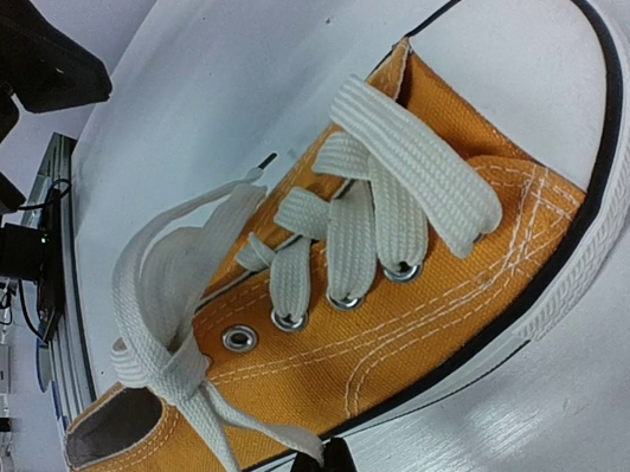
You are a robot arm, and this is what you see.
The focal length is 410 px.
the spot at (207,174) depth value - 0.232m
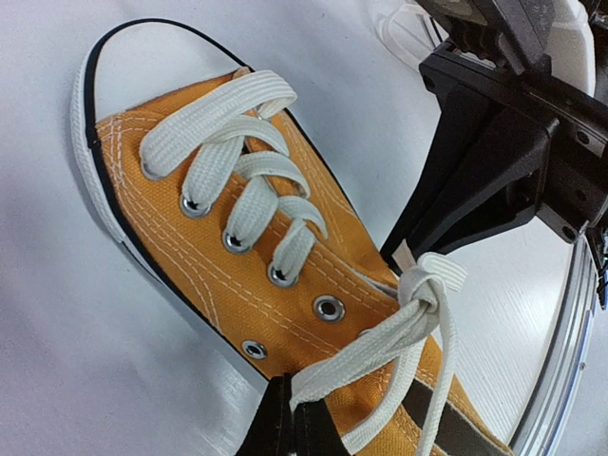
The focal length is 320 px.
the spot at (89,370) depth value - 0.100m
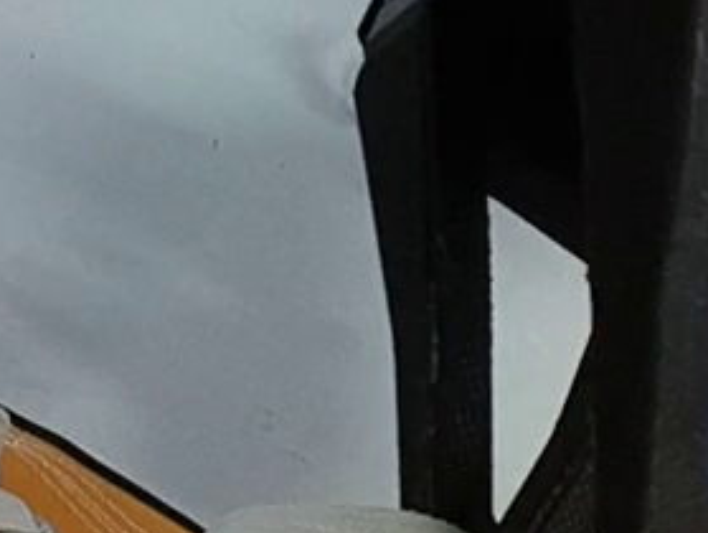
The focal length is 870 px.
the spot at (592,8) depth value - 0.078m
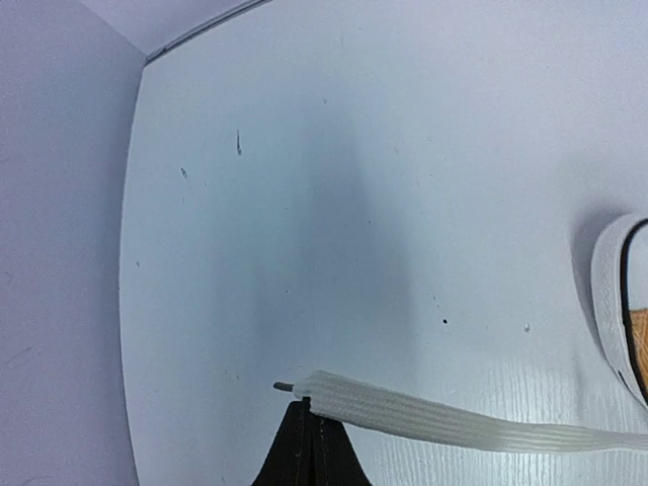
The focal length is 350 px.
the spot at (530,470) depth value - 0.152m
